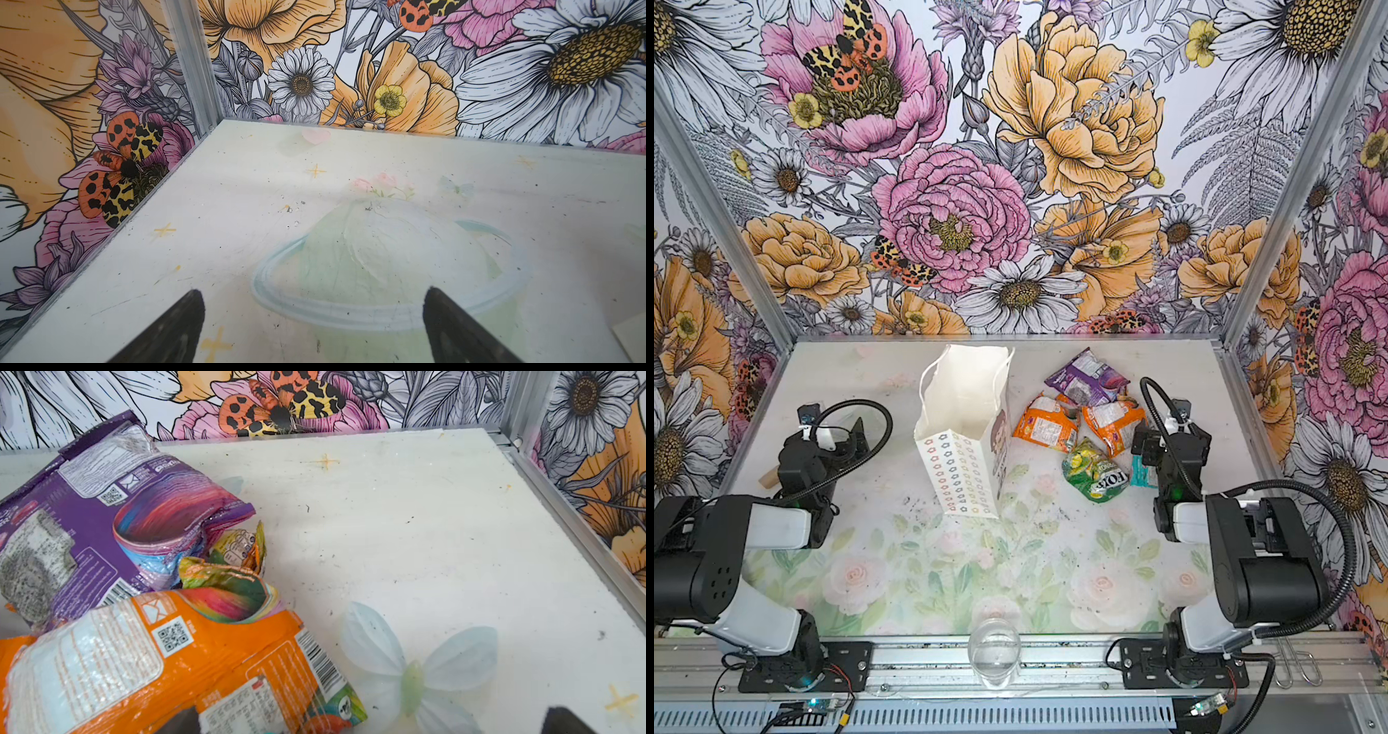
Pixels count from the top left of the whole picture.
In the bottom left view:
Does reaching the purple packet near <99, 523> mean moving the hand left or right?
Left.
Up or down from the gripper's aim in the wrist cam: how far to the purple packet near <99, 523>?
Up by 0.3 cm.
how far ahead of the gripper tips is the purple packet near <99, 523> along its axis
~11.5 cm.
